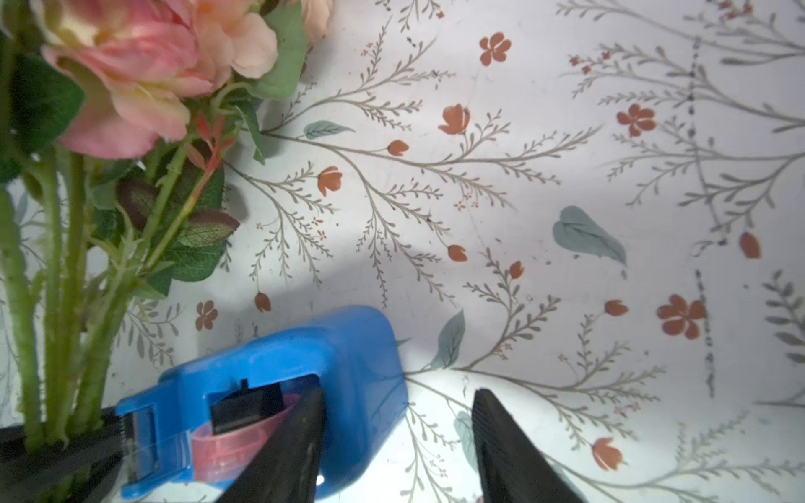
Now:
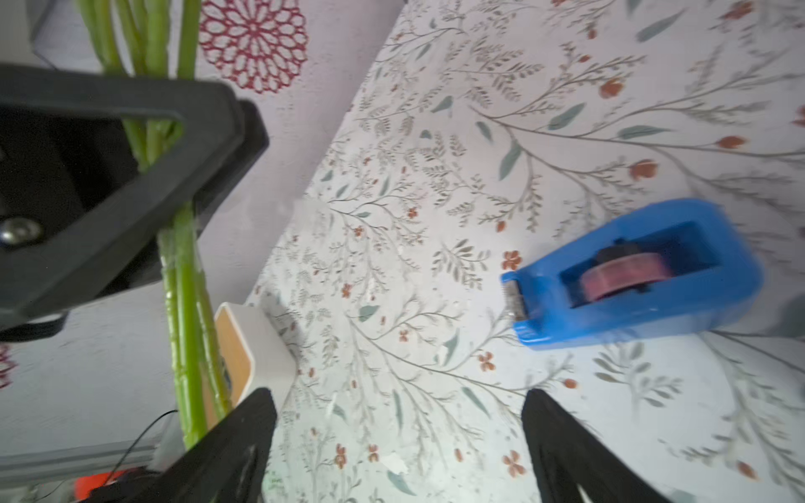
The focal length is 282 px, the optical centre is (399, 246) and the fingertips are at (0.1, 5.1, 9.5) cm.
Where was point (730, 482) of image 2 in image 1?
out of view
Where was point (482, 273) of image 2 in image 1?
[172, 341]
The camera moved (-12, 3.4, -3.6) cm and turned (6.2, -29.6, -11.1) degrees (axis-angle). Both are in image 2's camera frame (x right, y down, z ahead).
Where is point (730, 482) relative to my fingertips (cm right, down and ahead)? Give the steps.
Match in image 1: out of view, so can't triangulate
Estimated depth ≈ 13.6 cm
Right of the camera ≈ 16.0 cm
Down from the camera ≈ 10.7 cm
From the fingertips = (right, down, depth) − fingertips = (16.0, 10.7, 13.6) − (0.1, 5.1, 9.5) = (15.9, 5.6, 4.1) cm
Between the fingers? no
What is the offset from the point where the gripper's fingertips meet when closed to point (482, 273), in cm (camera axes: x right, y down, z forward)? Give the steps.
Match in image 1: (172, 341)
Lens distortion: small
Corrected for the turn = (172, 341) rotated by (-6.2, 29.6, 11.1) degrees = (336, 326)
Disparity in x = 336 − 482 = -146 px
Pixels from centre = 336 − 399 = -63 px
Depth = (focal length × move right − pixels from centre × move ahead) ÷ disparity = (282 × (-12) − (-63) × (-3.6)) ÷ (-146) = (-3384 − 226.8) ÷ (-146) = -3610.8 ÷ (-146) = 24.7 cm
Right of the camera = (x − centre x) × depth ÷ focal length = (482 − 399) × 24.7 ÷ 282 = 7.3 cm
Down from the camera = (y − centre y) × depth ÷ focal length = (273 − 246) × 24.7 ÷ 282 = 2.4 cm
From the fingertips = (right, down, depth) − fingertips = (7.3, 2.4, 24.7) − (0.1, 5.1, 9.5) = (7.2, -2.7, 15.2) cm
Between the fingers? no
